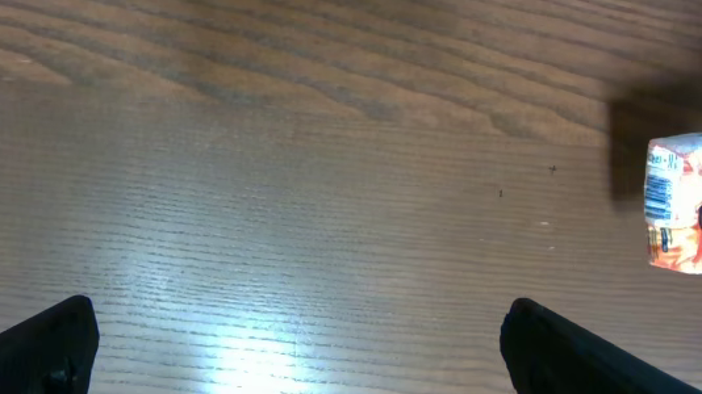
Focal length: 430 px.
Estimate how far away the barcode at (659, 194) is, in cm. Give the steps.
Physical size ≈ 2.4 cm
Edge pixels: (659, 176), (659, 218)
Size in pixels = 218 - 176 = 42 px
Depth = focal length · physical size / size in pixels = 430 · 2.4 / 42 = 24.6 cm
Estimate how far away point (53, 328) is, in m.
0.083
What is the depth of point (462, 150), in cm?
25.9
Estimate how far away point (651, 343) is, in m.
0.298
